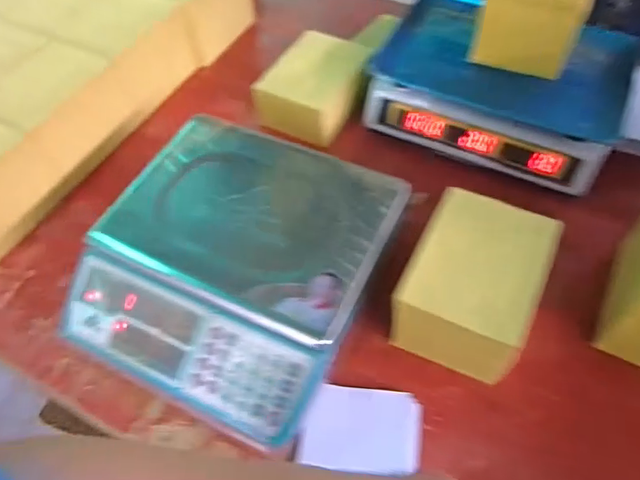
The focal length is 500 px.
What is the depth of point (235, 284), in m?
0.52
